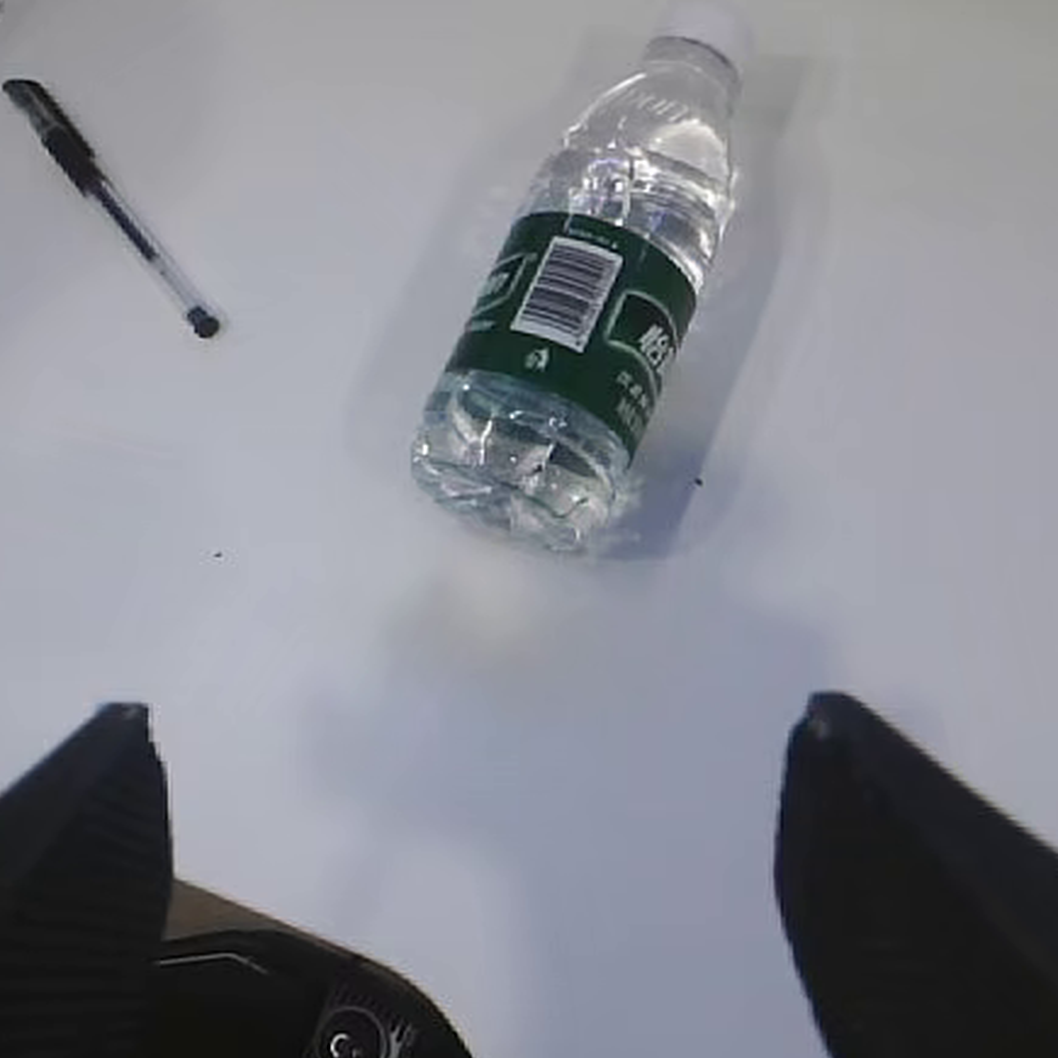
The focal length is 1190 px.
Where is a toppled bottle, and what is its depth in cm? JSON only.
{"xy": [580, 285], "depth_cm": 32.7}
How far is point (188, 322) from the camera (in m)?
0.418
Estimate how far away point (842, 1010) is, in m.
0.103
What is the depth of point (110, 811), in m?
0.101
